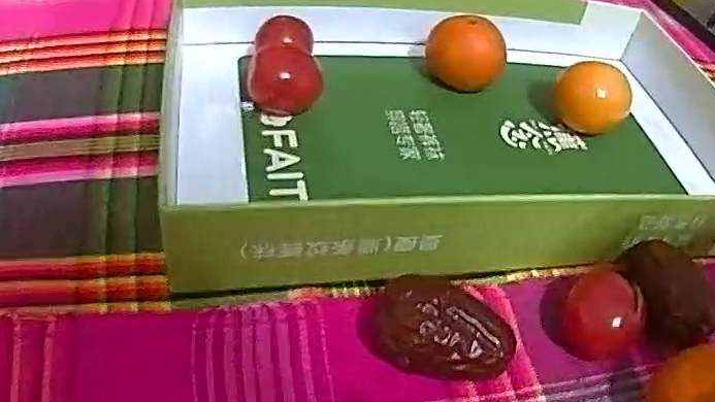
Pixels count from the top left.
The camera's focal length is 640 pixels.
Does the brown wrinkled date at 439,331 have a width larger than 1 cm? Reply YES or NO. YES.
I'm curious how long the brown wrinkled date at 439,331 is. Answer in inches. Looks like 1.6 in.
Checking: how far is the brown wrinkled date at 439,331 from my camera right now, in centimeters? 17.1 cm.
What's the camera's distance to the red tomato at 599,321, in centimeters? Maybe 18.8 cm.
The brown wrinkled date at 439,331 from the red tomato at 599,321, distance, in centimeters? Roughly 5.4 cm in a straight line.
